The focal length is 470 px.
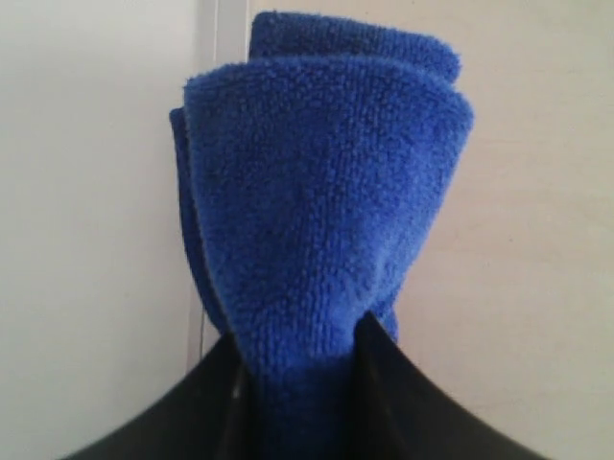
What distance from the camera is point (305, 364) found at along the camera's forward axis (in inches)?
3.47

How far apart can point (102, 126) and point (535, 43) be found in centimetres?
14.2

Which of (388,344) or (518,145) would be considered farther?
(518,145)

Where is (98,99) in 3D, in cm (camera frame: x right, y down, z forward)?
(-6.4, -3.5, 14.8)

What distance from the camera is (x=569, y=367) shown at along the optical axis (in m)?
0.14

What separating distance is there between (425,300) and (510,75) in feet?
0.26

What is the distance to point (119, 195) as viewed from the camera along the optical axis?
14.5 centimetres

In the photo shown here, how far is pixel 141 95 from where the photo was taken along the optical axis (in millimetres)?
149

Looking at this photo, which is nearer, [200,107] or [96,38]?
[200,107]

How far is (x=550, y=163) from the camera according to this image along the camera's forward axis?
0.15m

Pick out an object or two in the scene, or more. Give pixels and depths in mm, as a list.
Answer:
- cloth (317, 172): 94 mm

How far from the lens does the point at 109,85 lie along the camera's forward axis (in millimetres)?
149

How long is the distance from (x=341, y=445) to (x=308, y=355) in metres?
0.02

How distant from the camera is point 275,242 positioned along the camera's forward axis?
9.2 cm

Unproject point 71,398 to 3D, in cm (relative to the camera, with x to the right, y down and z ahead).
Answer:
(-6.7, 5.4, 13.7)

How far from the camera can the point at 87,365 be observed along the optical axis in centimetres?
13.8

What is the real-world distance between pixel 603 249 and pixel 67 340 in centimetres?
16.5
